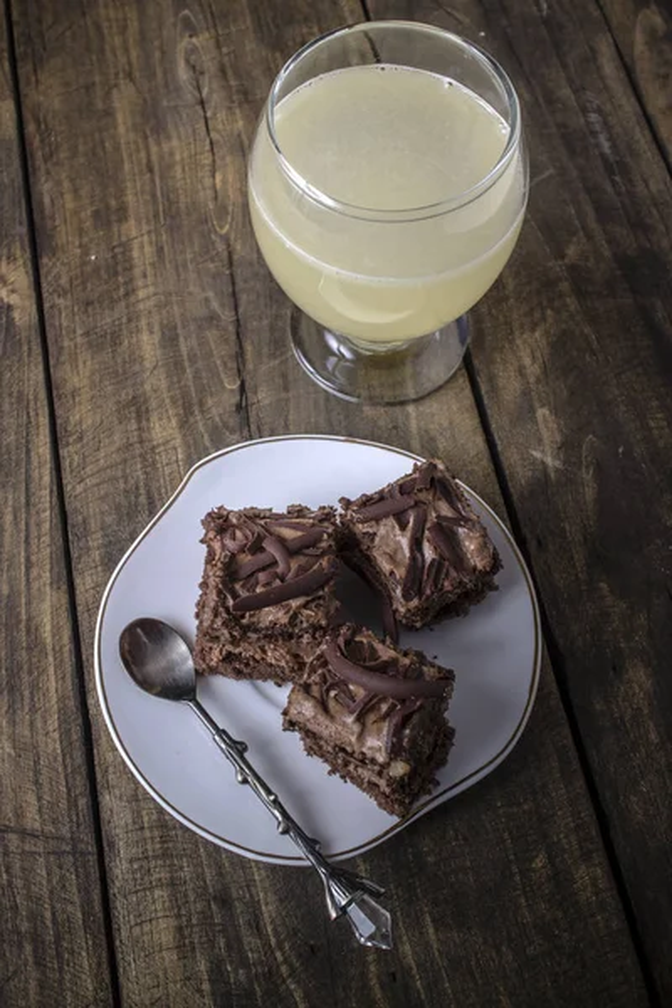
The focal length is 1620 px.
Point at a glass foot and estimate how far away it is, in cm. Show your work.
Position in the image: (378, 362)
Edges: (298, 360), (459, 363)
Apparent span = sqrt((459 - 298)^2 + (363 - 360)^2) = 161 px
Real span ≈ 6.3 cm
Distance from the camera = focal length * real span / apparent span = 1620 * 6.3 / 161 = 63.4 cm
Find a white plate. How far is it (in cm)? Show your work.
Position in the image: (257, 708)
Edges: (96, 651), (536, 674)
Apparent span = sqrt((536 - 96)^2 + (674 - 651)^2) = 441 px
Real span ≈ 15.2 cm
Distance from the camera = focal length * real span / apparent span = 1620 * 15.2 / 441 = 55.8 cm
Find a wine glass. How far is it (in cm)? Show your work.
Position in the image: (387, 200)
Edges: (373, 399), (400, 22)
Apparent span = sqrt((400 - 373)^2 + (399 - 22)^2) = 378 px
Real span ≈ 12.9 cm
Distance from the camera = focal length * real span / apparent span = 1620 * 12.9 / 378 = 55.3 cm
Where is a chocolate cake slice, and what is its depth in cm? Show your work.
Position in the image: (375, 716)
Edges: (323, 645), (429, 790)
Apparent span = sqrt((429 - 323)^2 + (790 - 645)^2) = 180 px
Real span ≈ 5.8 cm
Distance from the camera = focal length * real span / apparent span = 1620 * 5.8 / 180 = 52.2 cm
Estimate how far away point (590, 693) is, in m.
0.582
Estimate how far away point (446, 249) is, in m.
0.538
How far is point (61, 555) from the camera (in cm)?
59.7
